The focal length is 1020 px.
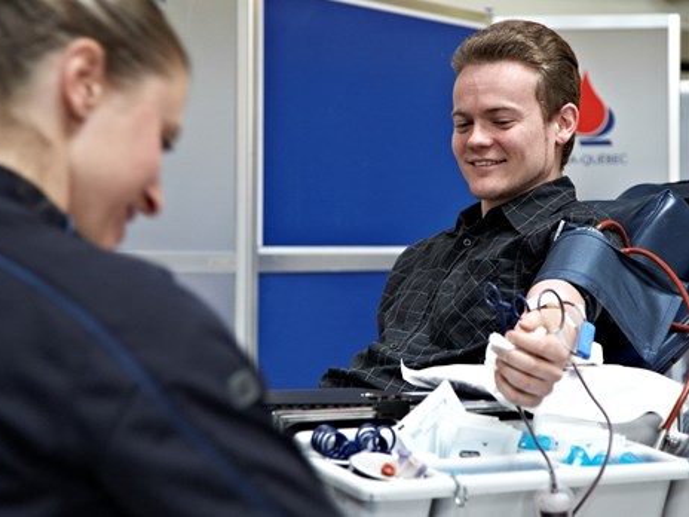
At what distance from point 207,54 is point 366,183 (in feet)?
2.41

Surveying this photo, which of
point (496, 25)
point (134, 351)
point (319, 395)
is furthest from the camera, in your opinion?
point (496, 25)

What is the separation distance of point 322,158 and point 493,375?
2.27 m

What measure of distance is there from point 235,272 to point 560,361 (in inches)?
90.3

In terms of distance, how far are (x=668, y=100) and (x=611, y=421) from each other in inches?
119

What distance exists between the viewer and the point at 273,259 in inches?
136

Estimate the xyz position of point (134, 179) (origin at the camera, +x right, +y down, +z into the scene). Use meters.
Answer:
(-0.16, -0.06, 0.76)

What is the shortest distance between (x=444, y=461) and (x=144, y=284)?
2.06ft

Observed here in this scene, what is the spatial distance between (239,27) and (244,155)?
422 mm

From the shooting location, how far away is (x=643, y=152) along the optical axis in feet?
13.6

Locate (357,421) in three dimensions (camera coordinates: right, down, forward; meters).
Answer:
(0.02, 0.23, 1.42)

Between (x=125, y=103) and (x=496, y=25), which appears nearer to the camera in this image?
(x=125, y=103)

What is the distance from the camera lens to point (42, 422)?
618 mm

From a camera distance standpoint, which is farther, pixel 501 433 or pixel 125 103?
pixel 501 433

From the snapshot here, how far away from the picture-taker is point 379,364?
74.8 inches

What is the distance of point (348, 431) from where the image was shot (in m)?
1.36

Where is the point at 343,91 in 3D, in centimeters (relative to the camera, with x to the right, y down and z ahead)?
(0, -59, 363)

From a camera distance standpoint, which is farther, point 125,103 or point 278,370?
point 278,370

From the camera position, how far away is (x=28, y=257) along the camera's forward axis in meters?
0.67

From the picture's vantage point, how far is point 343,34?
3.61 meters

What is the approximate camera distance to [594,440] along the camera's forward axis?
4.34ft

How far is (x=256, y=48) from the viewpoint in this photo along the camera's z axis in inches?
135

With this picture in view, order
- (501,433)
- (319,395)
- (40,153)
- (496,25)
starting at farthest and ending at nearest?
(496,25) > (319,395) > (501,433) > (40,153)
